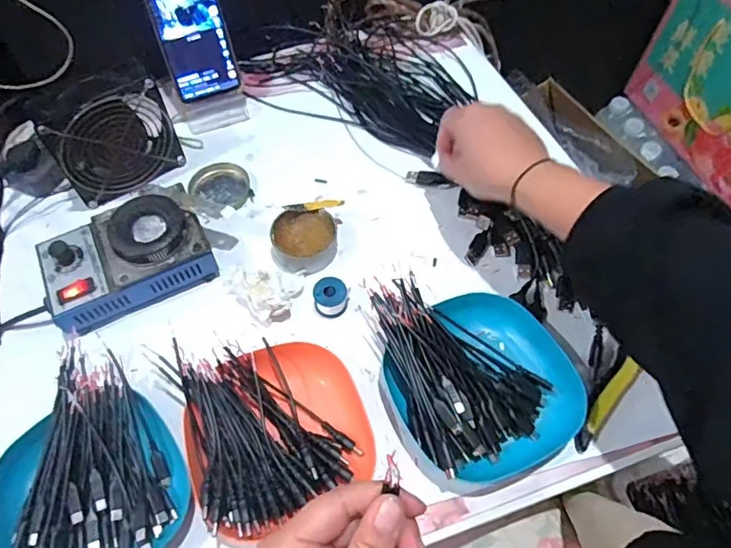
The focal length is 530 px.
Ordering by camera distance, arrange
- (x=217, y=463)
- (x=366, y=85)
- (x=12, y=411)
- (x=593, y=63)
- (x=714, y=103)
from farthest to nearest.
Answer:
(x=593, y=63), (x=714, y=103), (x=366, y=85), (x=12, y=411), (x=217, y=463)

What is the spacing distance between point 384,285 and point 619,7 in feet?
2.587

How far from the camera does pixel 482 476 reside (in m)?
0.410

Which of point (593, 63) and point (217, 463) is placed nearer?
point (217, 463)

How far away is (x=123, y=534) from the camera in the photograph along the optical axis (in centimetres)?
37.5

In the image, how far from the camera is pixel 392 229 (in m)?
0.534

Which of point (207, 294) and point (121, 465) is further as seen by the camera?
point (207, 294)

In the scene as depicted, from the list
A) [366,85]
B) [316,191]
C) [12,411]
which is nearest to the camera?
[12,411]

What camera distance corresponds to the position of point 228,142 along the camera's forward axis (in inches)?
23.51

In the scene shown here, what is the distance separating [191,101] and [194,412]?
1.234 feet

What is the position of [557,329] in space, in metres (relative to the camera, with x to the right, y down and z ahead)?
(0.167, 0.049, 0.479)

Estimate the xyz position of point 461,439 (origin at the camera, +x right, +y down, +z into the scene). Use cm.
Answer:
(7.2, 12.5, 40.6)

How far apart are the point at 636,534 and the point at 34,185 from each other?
2.040ft

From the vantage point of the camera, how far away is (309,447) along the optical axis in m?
0.403

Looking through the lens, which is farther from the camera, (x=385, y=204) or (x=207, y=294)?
(x=385, y=204)

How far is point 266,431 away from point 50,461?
16.4 centimetres

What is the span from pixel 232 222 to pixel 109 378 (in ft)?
0.658

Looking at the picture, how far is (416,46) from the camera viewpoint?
0.663 metres

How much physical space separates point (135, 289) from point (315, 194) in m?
0.207

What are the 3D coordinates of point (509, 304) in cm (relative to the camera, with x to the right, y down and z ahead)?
(11.9, 2.5, 45.4)

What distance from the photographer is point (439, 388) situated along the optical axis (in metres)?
0.417

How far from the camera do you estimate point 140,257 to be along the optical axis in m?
0.473

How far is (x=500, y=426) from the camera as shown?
1.355ft
